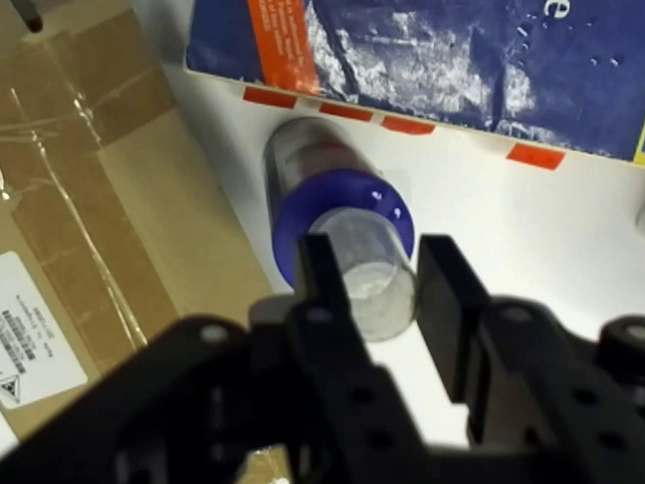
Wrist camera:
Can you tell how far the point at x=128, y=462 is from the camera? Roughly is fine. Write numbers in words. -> Nine centimetres.
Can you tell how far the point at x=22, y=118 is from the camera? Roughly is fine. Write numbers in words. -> Thirty centimetres.
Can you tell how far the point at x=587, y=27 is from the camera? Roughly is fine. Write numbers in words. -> Thirty-five centimetres.
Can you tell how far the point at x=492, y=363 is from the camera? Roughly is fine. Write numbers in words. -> Twelve centimetres.
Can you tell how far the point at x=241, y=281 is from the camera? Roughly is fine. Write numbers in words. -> Thirty-four centimetres.
